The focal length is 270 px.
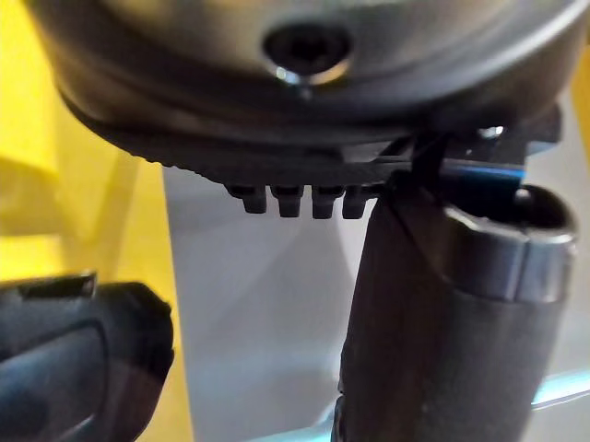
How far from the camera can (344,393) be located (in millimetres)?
86

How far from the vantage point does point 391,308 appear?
63 mm

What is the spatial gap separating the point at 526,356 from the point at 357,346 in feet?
0.12

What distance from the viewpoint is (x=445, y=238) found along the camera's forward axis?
0.05 m

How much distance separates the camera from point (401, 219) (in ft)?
0.20

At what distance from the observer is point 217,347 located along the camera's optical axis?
0.15 m

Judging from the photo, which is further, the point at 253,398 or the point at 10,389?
the point at 253,398

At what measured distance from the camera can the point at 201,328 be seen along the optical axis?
153 millimetres

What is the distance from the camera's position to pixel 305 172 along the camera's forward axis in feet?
0.24

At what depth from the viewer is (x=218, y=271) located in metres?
0.16

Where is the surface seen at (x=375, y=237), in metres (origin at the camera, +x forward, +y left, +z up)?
(0.069, -0.016, 0.000)

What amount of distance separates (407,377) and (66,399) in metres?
0.07

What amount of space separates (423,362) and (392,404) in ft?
0.05

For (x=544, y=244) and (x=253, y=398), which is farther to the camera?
(x=253, y=398)

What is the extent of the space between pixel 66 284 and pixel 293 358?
13.0 cm

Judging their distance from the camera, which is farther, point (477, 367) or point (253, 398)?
point (253, 398)

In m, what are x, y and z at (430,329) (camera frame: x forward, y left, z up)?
(0.055, -0.024, -0.018)

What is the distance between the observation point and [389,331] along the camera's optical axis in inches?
2.51

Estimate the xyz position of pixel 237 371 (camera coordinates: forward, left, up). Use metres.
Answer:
(0.153, 0.040, -0.074)
